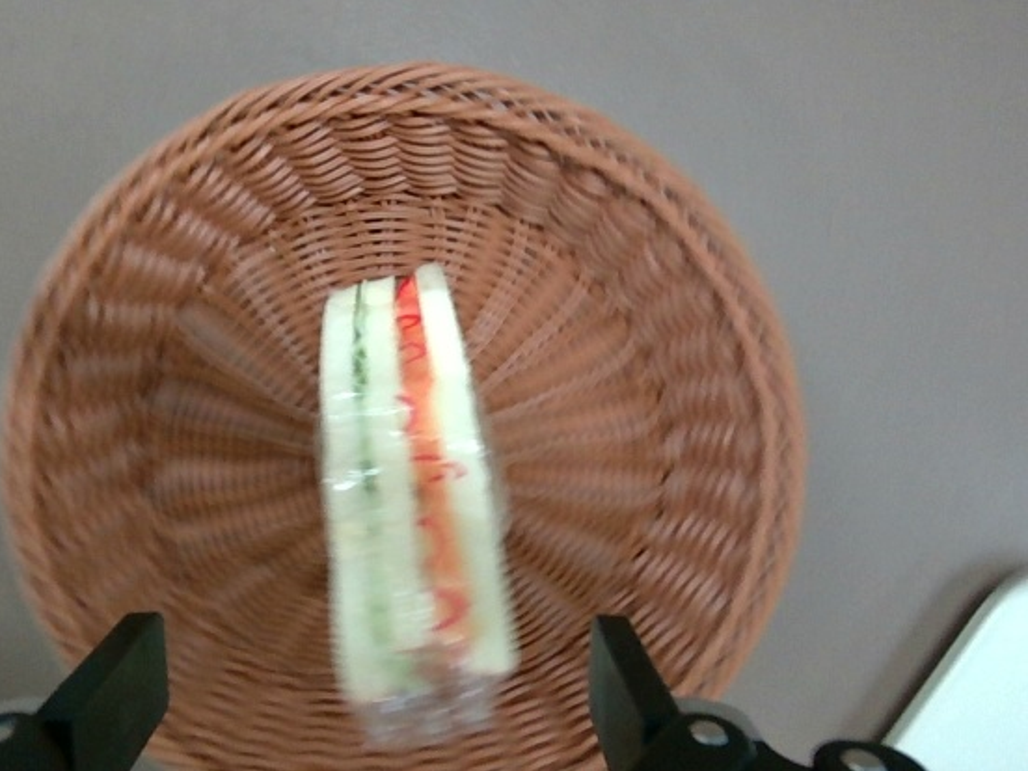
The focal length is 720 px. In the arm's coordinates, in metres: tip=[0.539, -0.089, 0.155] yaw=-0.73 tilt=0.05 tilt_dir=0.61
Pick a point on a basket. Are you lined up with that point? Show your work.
Basket: pixel (628, 352)
Where the gripper would land: (391, 565)
Error right in the image ~ 0.094 m
Error up in the image ~ 0.052 m
Image right, in the arm's axes = (cos(yaw), sin(yaw)) = (cos(-0.73), sin(-0.73)) = (0.745, -0.667)
Image up, in the arm's axes = (-sin(yaw), cos(yaw)) = (0.667, 0.745)
Move = error right * image right + error up * image up = 0.094 * (0.745, -0.667) + 0.052 * (0.667, 0.745) = (0.105, -0.024) m
Goal = tip + move = (0.539, -0.089) + (0.105, -0.024) = (0.644, -0.113) m
Length of the move = sqrt(0.105**2 + (-0.024)**2) = 0.108 m
Lined up (within 0.02 m)? 0.108 >= 0.02, so no
